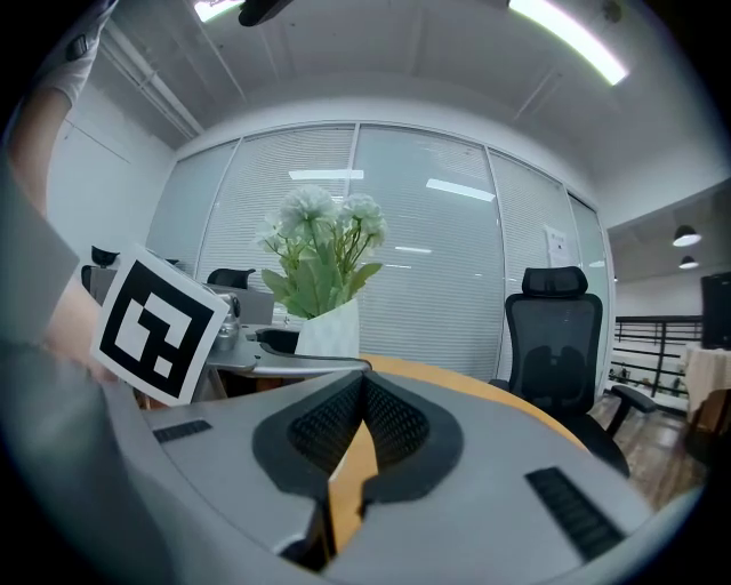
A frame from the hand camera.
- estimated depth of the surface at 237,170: 1.08 meters
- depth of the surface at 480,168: 1.06 meters
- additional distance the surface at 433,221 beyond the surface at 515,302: 0.29 meters
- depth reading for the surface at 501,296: 0.97 meters
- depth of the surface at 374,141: 1.09 meters
